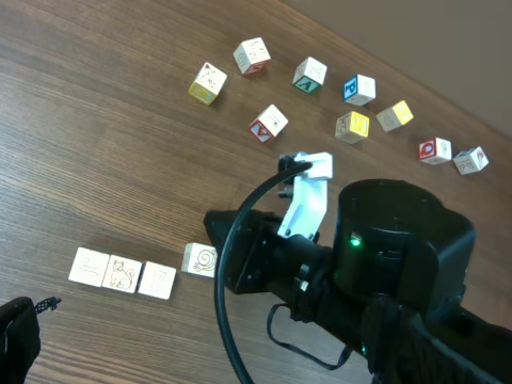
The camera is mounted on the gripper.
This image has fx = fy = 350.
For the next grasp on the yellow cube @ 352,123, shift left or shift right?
right
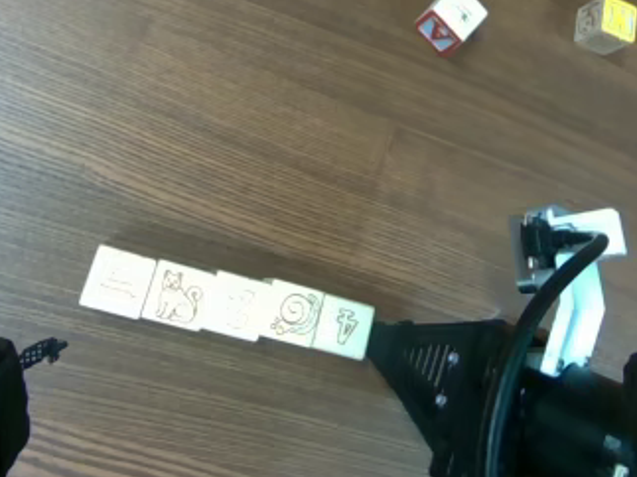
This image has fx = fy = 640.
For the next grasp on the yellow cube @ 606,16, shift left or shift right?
right
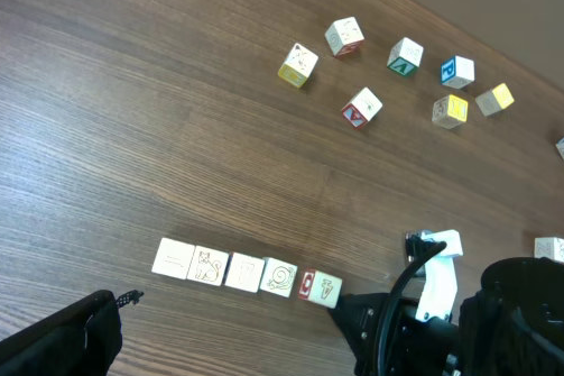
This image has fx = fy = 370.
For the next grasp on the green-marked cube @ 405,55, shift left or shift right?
right
